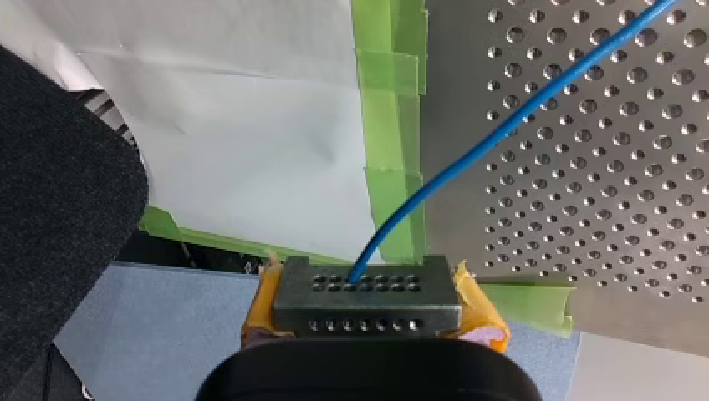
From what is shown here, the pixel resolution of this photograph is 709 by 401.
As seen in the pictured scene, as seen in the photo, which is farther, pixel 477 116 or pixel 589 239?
pixel 589 239

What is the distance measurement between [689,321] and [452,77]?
0.837ft

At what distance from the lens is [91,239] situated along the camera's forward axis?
17.91 inches

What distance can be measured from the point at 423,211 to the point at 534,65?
0.143m

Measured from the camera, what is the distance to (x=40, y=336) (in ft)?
1.385

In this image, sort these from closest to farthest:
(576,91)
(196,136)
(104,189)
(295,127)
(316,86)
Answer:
(576,91), (316,86), (295,127), (196,136), (104,189)

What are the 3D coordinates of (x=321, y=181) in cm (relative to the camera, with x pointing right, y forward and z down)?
(-2.8, 40.0, -2.7)

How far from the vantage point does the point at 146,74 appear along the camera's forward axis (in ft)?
1.349

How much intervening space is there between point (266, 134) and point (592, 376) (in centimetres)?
38.0

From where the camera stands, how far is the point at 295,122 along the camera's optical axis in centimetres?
36.6

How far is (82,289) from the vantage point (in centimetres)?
44.9

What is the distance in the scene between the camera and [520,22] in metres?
0.255

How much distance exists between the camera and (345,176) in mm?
384

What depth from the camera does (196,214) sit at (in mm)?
515

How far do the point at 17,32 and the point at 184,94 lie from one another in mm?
160

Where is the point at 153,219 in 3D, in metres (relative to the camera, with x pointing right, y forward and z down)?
(-0.222, 0.550, 0.005)

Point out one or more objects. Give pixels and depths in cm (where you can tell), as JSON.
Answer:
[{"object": "blue-grey board", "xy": [169, 326], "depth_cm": 58.4}, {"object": "white sheet", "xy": [253, 126], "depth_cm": 39.1}, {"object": "holed metal block", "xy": [368, 308]}]

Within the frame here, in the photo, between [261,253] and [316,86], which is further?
[261,253]
